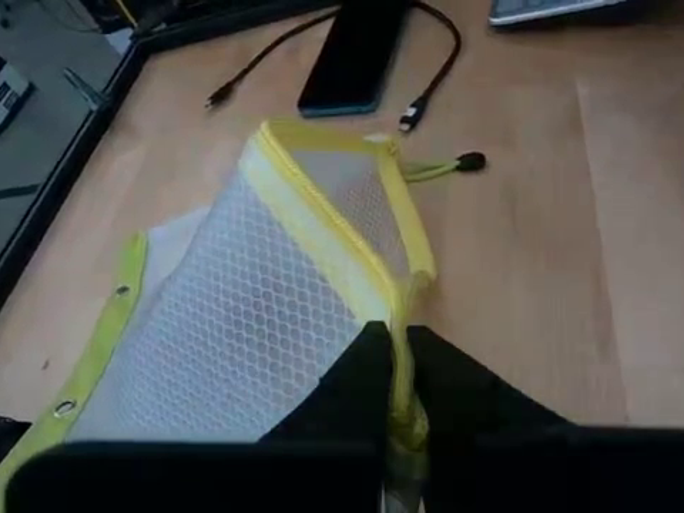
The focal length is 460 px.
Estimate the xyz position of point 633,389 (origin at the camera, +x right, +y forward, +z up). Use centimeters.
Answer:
(13.7, 21.4, -6.3)

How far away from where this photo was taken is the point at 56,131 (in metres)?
2.632

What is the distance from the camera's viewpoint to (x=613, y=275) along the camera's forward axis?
24.6 centimetres

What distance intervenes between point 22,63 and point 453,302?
4256mm

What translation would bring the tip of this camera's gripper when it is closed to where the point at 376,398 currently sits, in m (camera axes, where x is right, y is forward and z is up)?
(-0.005, -0.043, -0.001)

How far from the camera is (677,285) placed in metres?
0.233

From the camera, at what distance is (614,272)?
24.7 centimetres

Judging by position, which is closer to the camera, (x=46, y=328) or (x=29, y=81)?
(x=46, y=328)

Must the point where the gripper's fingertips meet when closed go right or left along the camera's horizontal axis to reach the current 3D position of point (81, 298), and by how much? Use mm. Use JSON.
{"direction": "left", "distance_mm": 227}

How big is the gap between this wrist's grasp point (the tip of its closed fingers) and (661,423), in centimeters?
17.1

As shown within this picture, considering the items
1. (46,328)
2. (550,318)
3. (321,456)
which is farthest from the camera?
(46,328)

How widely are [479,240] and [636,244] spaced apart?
84 mm

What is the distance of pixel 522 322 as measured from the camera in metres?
0.249

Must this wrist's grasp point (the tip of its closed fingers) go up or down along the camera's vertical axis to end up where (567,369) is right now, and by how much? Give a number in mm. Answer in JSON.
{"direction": "down", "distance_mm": 36}

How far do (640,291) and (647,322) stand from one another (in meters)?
0.018

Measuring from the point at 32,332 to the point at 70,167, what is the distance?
0.193 m

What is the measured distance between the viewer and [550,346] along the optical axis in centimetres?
23.7

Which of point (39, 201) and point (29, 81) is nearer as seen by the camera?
point (39, 201)

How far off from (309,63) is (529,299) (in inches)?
12.97

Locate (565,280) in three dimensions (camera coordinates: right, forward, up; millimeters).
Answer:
(123, 254, -13)

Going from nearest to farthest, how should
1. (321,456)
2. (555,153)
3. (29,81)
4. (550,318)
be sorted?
(321,456)
(550,318)
(555,153)
(29,81)

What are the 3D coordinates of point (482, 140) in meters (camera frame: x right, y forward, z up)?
(0.101, 0.331, 0.083)

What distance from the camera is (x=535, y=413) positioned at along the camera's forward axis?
61 millimetres

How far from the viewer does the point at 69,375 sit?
1.099 feet

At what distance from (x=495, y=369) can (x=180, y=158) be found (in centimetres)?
34.9

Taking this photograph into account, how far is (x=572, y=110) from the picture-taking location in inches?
12.58

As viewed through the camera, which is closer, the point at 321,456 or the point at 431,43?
the point at 321,456
